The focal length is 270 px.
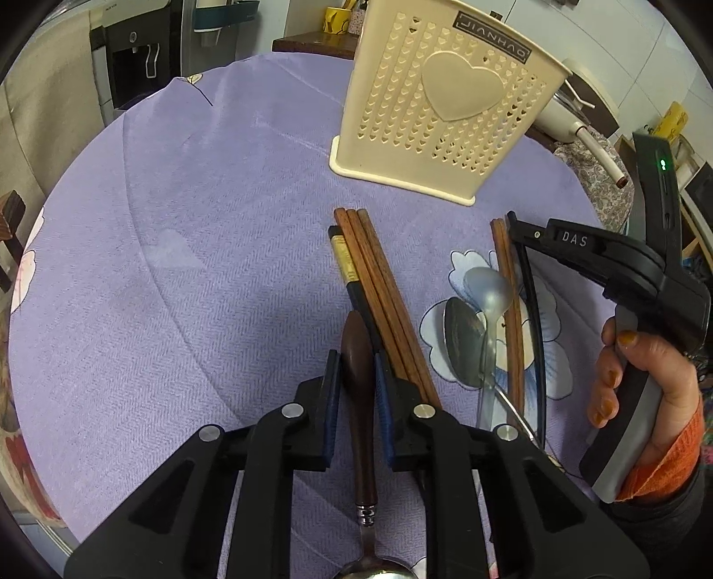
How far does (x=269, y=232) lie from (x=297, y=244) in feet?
0.064

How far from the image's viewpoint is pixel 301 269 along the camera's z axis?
5.95 inches

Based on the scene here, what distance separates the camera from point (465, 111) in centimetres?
14.4

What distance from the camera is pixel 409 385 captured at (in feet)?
0.308

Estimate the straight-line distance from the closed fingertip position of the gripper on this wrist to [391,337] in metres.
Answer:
0.023

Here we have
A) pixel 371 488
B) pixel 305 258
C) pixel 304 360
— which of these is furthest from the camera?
pixel 305 258

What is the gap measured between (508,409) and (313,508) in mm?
122

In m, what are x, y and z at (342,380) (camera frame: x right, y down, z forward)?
(-0.007, 0.041, 0.118)

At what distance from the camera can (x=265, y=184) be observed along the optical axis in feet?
0.581

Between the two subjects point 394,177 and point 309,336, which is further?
point 394,177

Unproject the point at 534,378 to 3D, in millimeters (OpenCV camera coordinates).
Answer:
(122, 61, 151)

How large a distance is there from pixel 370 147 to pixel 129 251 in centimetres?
18.0

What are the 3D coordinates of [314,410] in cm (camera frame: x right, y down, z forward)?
(-1.3, 3.9, 8.1)

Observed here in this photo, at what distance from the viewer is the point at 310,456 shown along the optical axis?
0.063m

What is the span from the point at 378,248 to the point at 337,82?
0.293 metres

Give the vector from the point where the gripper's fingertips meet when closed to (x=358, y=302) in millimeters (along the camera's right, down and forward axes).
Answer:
(1, -27, 15)

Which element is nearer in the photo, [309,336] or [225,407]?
[225,407]

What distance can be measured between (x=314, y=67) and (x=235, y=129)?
22.5 cm

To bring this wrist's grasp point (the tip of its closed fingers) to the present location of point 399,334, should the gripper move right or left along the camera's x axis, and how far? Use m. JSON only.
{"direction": "right", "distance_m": 0.023}

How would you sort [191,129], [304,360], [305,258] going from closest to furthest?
[304,360]
[305,258]
[191,129]

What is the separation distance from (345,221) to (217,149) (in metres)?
0.132

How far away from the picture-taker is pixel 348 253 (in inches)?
6.27

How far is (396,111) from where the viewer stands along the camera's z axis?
0.502 ft

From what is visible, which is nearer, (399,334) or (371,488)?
(371,488)

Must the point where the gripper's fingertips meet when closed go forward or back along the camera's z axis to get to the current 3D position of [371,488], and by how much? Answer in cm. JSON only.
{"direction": "back", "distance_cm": 3.4}

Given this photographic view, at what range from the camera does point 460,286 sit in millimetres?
174

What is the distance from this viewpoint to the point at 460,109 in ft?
0.471
